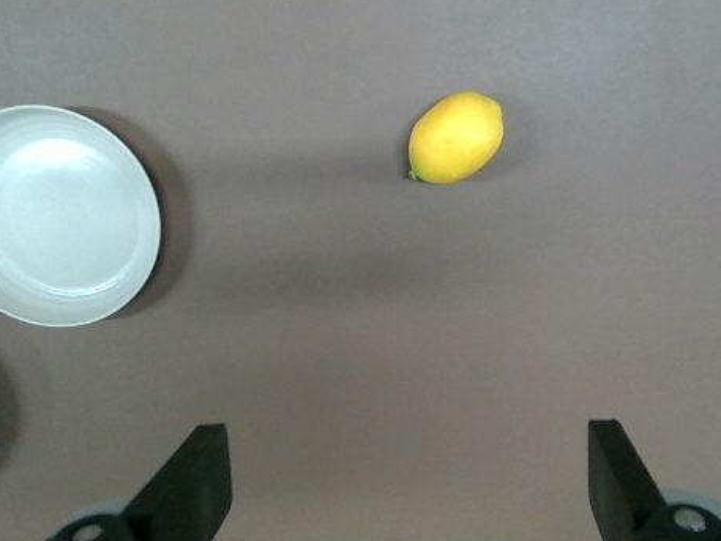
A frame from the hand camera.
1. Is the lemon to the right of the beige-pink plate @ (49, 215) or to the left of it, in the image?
Right.
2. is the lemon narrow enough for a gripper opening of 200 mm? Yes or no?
Yes.
